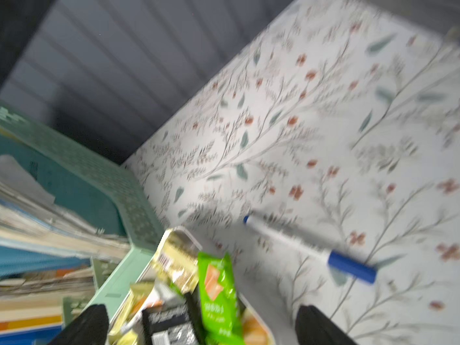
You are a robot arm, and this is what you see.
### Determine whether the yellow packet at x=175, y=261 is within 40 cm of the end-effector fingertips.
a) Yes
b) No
a)

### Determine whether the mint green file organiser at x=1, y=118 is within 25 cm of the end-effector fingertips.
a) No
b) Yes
a)

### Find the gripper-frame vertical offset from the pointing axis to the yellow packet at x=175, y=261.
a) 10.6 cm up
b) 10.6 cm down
b)

